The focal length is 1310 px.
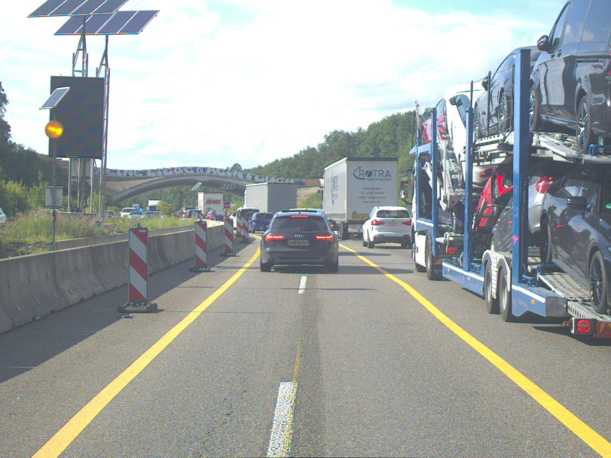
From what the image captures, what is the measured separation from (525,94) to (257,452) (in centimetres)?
1053

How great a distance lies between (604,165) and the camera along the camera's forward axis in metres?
13.2

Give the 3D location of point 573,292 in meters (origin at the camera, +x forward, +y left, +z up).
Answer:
(14.92, -3.06, -0.72)

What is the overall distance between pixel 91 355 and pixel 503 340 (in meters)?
5.01

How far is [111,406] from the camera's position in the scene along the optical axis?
32.8ft

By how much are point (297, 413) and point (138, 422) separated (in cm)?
117

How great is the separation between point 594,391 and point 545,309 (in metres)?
3.91

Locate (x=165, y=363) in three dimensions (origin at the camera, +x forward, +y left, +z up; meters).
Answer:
(12.69, 1.35, -1.30)

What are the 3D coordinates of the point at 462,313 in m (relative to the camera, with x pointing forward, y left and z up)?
(18.73, -2.24, -1.21)

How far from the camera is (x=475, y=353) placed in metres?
13.8

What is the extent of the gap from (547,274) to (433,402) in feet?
21.5

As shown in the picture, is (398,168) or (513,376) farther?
(398,168)

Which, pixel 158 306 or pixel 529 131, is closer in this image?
pixel 529 131

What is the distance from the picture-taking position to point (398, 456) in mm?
8009

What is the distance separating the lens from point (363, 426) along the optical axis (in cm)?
914

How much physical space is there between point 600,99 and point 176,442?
7.56 meters

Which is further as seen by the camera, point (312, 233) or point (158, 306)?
point (312, 233)

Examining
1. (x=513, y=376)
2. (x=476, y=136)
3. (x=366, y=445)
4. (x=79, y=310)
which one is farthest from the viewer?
(x=476, y=136)

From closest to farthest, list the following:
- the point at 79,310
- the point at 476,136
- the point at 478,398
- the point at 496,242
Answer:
the point at 478,398
the point at 79,310
the point at 496,242
the point at 476,136

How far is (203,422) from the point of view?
9239mm

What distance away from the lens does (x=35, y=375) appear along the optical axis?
38.6 ft

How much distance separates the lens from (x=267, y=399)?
10.4 metres

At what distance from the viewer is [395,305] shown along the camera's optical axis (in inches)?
798
